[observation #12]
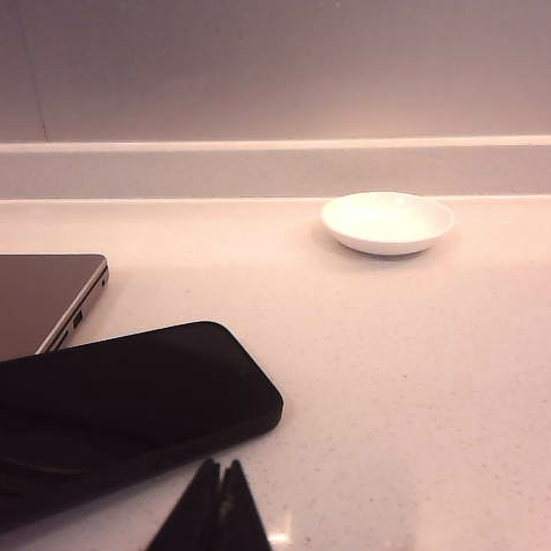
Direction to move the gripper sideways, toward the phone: left.
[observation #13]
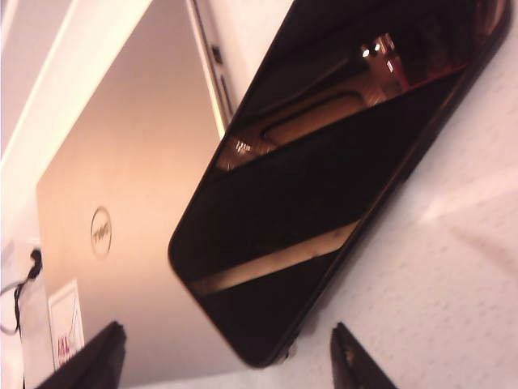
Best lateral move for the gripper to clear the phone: left.
